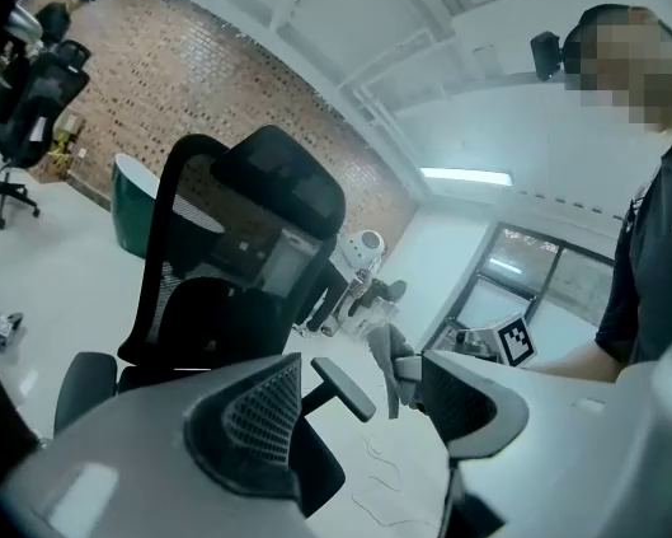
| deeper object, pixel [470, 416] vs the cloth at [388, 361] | cloth at [388, 361] |
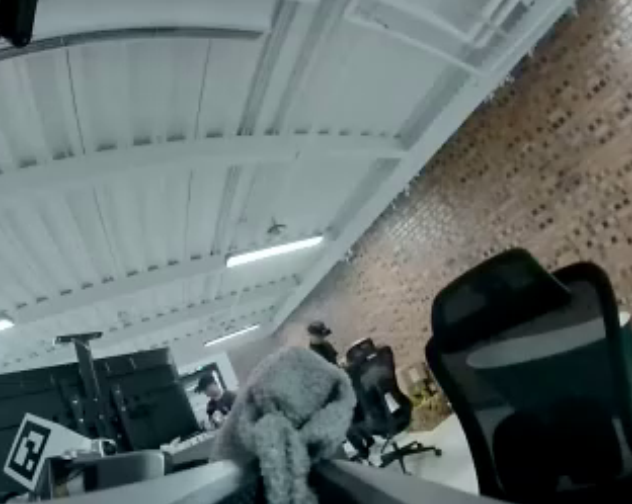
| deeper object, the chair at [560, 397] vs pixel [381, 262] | pixel [381, 262] |
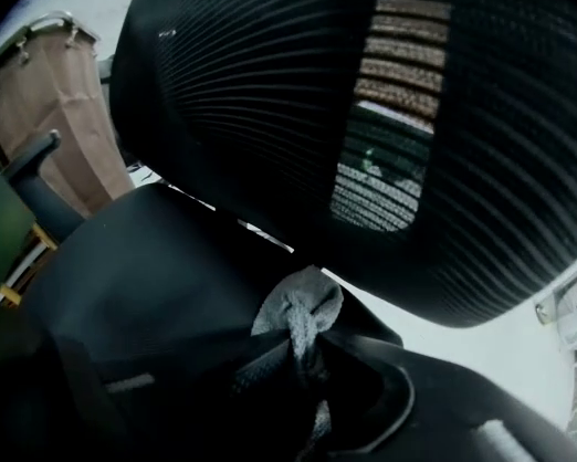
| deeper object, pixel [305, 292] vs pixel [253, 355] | pixel [305, 292] |
